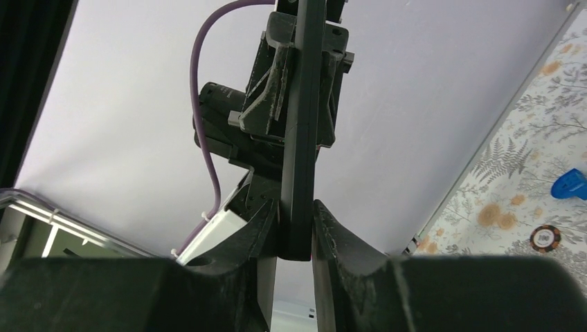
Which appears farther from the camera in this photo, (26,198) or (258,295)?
(26,198)

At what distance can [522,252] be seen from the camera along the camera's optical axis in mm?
428

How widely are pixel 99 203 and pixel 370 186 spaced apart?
2.267 feet

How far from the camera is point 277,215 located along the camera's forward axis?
12.5cm

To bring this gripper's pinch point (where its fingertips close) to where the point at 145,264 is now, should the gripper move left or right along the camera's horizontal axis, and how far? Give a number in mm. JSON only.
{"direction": "left", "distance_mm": 16}

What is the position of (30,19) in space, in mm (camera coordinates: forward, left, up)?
(858, 768, 433)

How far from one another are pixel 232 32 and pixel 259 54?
489 mm

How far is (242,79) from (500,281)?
696 mm

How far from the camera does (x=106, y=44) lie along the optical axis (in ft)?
2.186

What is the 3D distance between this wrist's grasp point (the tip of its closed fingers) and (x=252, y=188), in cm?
17.6

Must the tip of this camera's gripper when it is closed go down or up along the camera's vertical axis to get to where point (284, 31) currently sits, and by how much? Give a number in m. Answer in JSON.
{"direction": "up", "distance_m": 0.117}

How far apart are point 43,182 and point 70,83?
26.8 cm

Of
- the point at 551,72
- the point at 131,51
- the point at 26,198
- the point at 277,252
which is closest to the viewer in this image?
the point at 277,252

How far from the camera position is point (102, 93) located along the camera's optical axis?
69.3 centimetres

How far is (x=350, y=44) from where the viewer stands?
661 millimetres

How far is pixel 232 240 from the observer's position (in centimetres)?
9.3

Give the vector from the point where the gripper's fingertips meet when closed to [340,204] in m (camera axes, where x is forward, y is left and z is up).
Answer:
(0.606, -0.111, -0.070)

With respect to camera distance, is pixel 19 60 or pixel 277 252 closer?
pixel 277 252

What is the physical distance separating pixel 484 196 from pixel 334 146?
32.4cm

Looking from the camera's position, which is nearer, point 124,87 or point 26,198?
point 124,87

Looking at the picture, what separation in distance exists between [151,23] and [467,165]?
2.528 feet

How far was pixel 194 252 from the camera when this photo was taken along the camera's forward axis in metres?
0.399

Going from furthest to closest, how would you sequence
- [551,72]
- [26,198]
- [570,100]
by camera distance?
1. [26,198]
2. [551,72]
3. [570,100]

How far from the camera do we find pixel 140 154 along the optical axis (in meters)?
0.728

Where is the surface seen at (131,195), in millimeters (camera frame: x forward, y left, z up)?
(754, 417, -66)

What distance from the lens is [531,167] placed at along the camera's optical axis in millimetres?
485

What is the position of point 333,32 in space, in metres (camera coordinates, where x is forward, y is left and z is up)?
(0.235, -0.030, 0.108)
